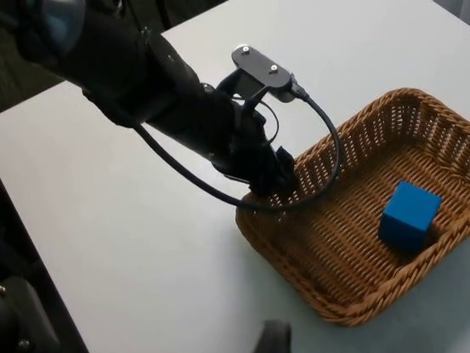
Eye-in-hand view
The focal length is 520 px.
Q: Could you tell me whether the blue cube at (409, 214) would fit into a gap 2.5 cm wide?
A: No
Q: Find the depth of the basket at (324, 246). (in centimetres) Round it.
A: Approximately 61 cm
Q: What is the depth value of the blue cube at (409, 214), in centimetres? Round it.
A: Approximately 56 cm
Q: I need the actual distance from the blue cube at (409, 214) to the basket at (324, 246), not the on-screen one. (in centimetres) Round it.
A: Approximately 11 cm
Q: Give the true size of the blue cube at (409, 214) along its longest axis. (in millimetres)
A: Approximately 73 mm
